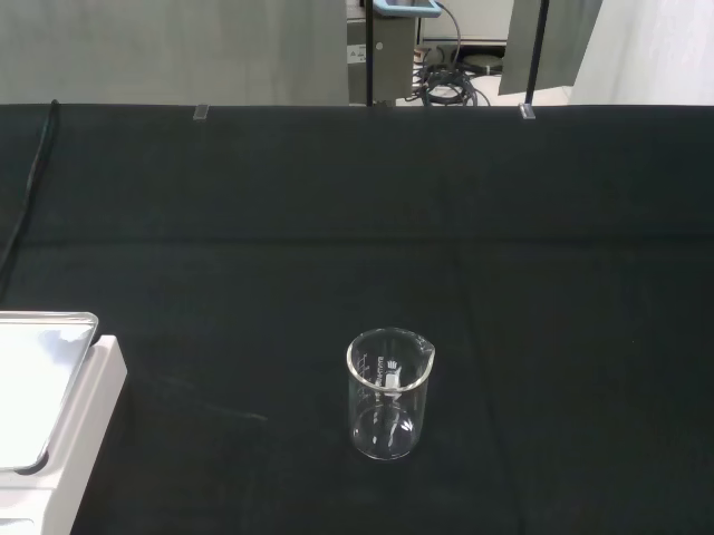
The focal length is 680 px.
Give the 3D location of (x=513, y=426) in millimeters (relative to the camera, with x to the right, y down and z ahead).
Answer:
(136, 140, 606)

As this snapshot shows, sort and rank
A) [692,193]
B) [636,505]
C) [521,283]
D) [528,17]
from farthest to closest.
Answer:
1. [528,17]
2. [692,193]
3. [521,283]
4. [636,505]

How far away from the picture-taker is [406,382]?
57.8cm

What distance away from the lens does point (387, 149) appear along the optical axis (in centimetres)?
95.5

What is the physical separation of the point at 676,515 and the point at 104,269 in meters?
0.600

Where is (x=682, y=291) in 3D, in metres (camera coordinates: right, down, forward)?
(0.351, 0.025, 0.750)

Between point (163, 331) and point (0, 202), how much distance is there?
320mm

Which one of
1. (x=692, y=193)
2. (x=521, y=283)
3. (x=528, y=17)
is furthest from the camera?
(x=528, y=17)

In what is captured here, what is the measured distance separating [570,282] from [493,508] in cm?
30.1

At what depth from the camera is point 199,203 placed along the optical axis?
0.846 m

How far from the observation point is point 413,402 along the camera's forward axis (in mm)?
542

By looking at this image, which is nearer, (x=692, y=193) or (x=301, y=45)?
(x=692, y=193)

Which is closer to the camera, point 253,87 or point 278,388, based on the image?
point 278,388

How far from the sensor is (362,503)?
54.5cm

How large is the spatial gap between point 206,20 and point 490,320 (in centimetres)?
118.6

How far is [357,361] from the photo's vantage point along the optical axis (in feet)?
1.828

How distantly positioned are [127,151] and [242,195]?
194mm

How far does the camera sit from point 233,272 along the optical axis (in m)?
0.749

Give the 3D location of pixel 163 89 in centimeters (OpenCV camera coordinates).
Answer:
(-48.0, -43.8, 167.5)

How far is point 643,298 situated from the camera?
738mm

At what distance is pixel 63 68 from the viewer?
161.6 centimetres

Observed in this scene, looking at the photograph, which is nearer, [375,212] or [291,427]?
[291,427]

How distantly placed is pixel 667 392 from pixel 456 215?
31.8 cm
